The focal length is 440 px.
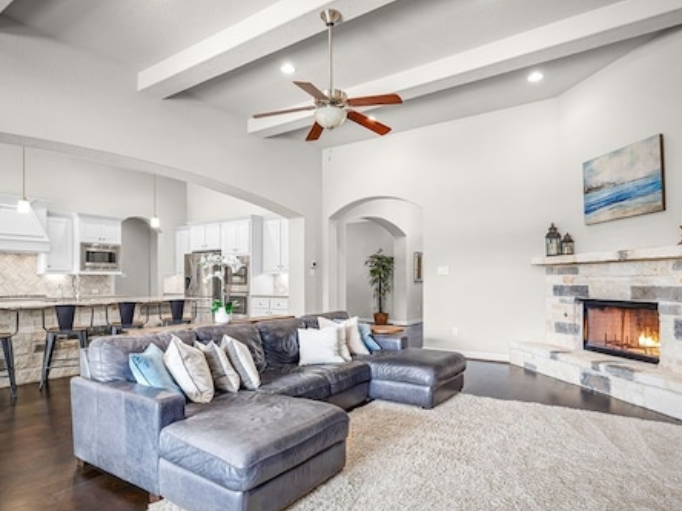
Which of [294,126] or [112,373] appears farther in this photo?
[294,126]

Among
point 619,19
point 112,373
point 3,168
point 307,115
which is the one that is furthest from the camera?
point 3,168

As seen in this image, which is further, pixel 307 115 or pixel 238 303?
pixel 238 303

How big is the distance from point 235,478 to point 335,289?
581 centimetres

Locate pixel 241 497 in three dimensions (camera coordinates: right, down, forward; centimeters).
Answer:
(-45, 111, 201)

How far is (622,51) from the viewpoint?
4.54 m

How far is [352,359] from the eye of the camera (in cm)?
424

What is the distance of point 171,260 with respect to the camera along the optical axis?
10201 mm

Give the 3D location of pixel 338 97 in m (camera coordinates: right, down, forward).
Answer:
(-0.02, -1.26, 3.53)

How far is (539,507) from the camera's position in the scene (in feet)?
7.47

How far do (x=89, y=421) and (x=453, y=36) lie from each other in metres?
4.30

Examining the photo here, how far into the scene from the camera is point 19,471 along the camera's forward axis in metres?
2.78

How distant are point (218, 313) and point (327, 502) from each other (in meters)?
2.37

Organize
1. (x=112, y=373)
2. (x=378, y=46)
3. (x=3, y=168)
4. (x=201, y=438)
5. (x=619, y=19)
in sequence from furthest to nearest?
(x=3, y=168) → (x=378, y=46) → (x=619, y=19) → (x=112, y=373) → (x=201, y=438)

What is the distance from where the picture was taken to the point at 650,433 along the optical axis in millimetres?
3254

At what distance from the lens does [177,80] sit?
463cm

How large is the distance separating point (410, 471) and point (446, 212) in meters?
4.48

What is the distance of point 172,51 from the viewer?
4466 mm

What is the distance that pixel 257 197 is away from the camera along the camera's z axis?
6.57 meters

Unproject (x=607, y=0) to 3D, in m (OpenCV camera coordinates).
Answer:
(2.20, -2.10, 3.64)

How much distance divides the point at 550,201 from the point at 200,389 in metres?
4.86

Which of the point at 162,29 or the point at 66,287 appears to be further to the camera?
the point at 66,287

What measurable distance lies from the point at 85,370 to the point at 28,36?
3.20 metres
